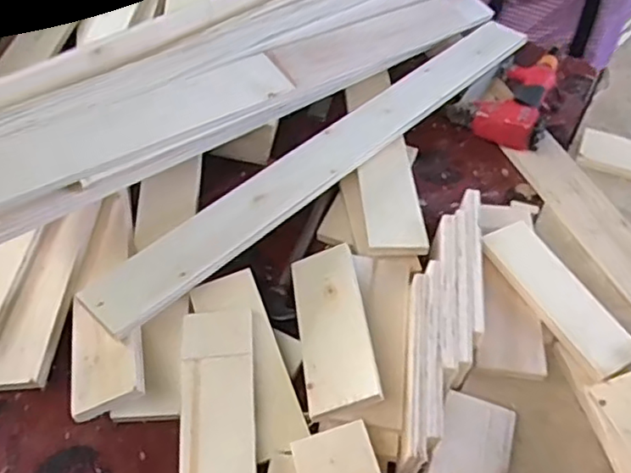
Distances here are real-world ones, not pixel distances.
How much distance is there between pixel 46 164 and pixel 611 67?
90.5 centimetres

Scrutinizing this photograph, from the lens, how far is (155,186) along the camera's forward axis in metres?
0.758

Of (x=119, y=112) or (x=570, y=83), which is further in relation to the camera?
(x=570, y=83)

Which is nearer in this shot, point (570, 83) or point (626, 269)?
point (626, 269)

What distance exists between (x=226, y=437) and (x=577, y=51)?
1047 millimetres

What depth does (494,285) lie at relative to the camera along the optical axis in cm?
69.7

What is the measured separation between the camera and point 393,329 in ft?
2.153

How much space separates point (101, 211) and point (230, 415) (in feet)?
0.974

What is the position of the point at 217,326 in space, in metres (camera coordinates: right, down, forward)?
(-0.100, 0.092, 0.635)

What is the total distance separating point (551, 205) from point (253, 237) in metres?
0.402

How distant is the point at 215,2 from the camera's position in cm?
86.6

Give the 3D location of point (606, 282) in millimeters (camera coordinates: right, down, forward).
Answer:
(354, 56, 755)

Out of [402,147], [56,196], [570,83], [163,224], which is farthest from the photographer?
[570,83]

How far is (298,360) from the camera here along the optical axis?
637mm

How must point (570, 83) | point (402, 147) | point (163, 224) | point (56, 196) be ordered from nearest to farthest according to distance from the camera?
point (56, 196) → point (163, 224) → point (402, 147) → point (570, 83)

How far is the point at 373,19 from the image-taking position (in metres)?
0.850

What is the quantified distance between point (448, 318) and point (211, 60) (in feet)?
1.340

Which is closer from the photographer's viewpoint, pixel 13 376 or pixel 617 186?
pixel 13 376

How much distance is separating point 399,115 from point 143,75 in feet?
1.116

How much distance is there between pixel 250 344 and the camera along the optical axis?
2.063ft

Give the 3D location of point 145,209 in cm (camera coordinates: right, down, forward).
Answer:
(-20.2, -3.2, 73.7)

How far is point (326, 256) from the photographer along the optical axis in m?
0.706

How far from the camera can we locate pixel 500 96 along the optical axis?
3.127 ft
